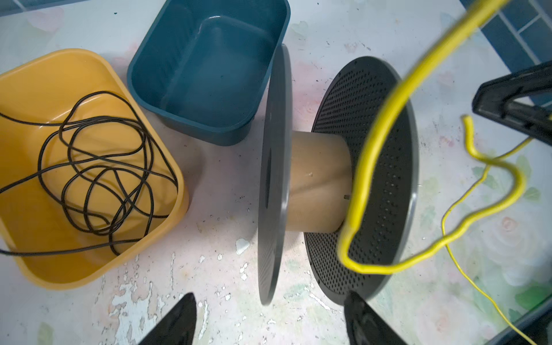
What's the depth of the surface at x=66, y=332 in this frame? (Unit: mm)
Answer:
Depth: 227 millimetres.
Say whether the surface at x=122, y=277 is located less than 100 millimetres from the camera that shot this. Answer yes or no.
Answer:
no
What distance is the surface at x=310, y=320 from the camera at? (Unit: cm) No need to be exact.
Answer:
Its depth is about 26 centimetres.
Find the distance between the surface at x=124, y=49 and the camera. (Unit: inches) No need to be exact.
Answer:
I'd say 13 inches.
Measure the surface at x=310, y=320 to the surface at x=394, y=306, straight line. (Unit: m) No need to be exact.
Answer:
0.12 metres or so.
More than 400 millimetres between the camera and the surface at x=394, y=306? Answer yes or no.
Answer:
no
